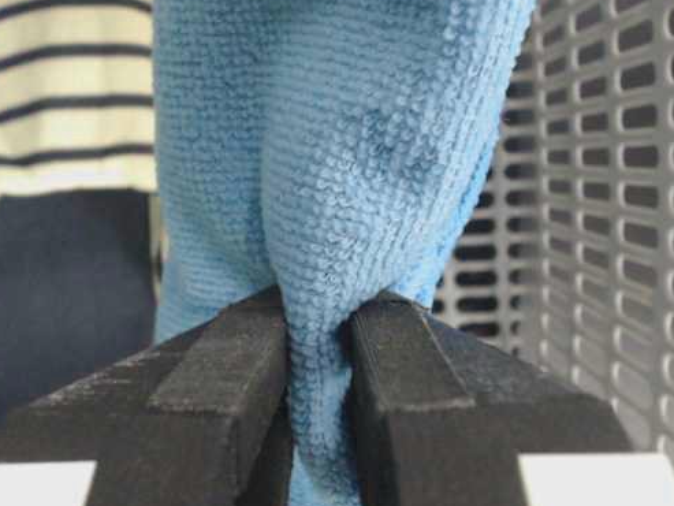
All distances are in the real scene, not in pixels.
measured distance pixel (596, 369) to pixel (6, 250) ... 26.7 cm
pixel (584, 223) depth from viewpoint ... 40.2 cm
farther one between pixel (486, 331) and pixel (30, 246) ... pixel (486, 331)
